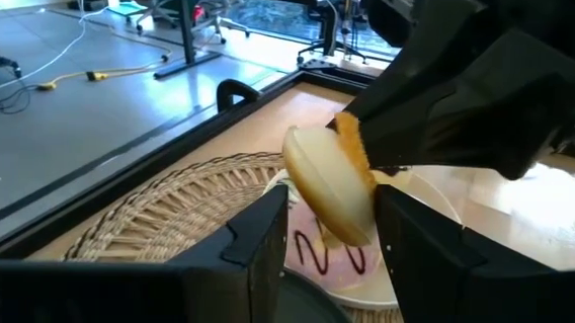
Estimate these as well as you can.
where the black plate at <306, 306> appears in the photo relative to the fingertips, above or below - below
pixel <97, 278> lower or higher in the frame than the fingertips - lower
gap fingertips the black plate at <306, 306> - 17.2 cm
